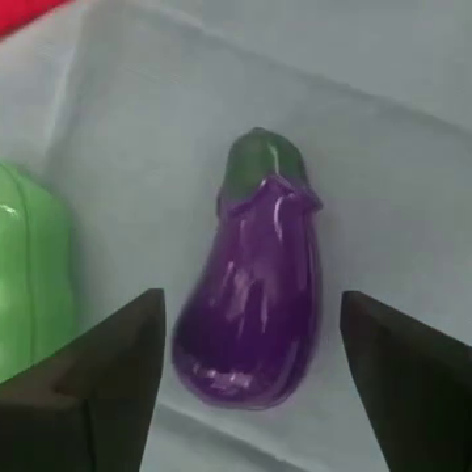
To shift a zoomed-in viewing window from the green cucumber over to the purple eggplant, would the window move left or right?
right
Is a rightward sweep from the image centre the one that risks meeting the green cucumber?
no
